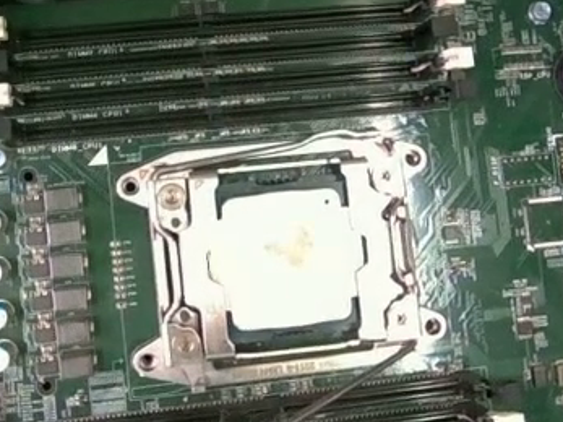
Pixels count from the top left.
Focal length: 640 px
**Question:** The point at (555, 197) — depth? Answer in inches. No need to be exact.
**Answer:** 9 inches

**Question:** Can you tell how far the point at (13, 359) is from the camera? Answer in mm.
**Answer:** 192 millimetres

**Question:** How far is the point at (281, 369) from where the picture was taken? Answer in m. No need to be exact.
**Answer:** 0.21 metres

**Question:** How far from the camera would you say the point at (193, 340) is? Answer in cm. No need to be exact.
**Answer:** 20 centimetres

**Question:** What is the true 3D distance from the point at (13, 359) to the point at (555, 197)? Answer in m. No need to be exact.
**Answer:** 0.19 metres

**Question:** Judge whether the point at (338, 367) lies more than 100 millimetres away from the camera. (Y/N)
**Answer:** Y

